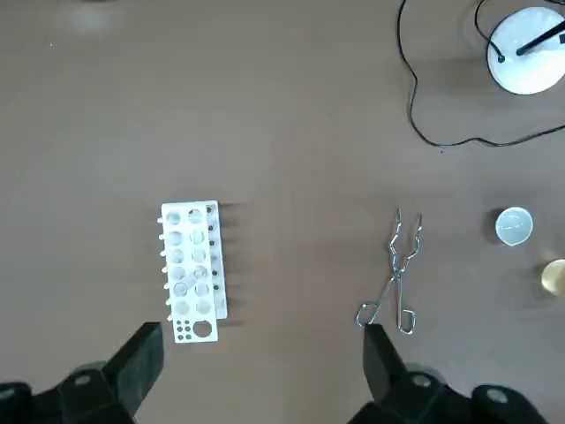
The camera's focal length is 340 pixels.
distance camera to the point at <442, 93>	0.60m
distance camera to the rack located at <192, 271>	0.54m
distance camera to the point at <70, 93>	0.60m
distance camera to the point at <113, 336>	0.65m
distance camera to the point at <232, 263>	0.63m
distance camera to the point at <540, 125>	0.60m
